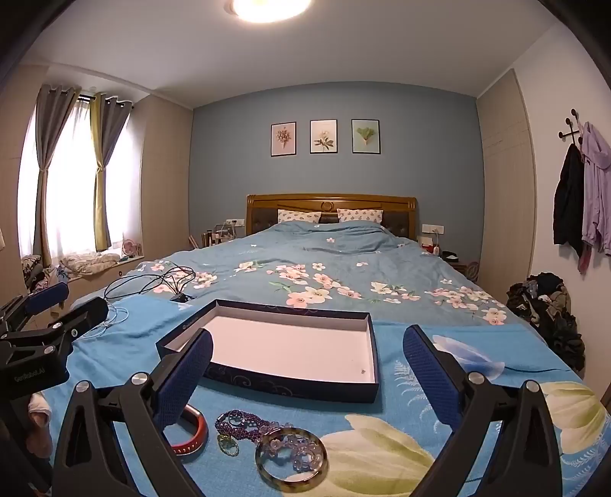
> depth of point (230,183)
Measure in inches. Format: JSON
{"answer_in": 102.4}
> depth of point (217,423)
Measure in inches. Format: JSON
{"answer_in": 7.5}
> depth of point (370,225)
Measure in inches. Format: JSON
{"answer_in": 79.6}
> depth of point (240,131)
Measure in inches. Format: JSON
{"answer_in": 95.4}
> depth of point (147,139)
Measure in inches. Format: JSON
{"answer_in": 73.8}
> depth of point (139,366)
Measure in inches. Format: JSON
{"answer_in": 10.0}
